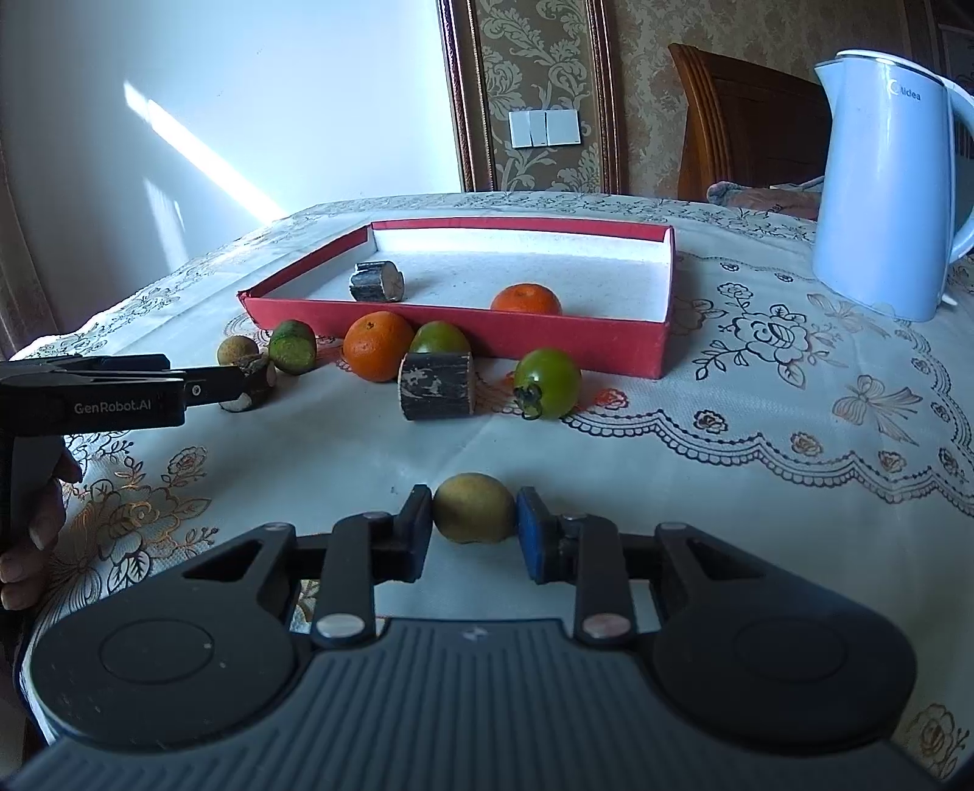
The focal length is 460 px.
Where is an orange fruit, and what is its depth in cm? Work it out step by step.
Location: (377, 341)
Endpoints: (361, 378), (390, 312)
Size in pixels = sqrt((390 - 361)^2 + (378 - 312)^2) = 72 px
Physical size ≈ 4.2 cm
Distance = focal length * physical size / size in pixels = 460 * 4.2 / 72 = 26.8 cm
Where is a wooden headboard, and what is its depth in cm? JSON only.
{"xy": [759, 127], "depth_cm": 97.0}
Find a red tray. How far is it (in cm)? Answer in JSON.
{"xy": [610, 270], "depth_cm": 35.4}
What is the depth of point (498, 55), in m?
0.82
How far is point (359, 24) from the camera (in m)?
0.76
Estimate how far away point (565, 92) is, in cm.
89.7
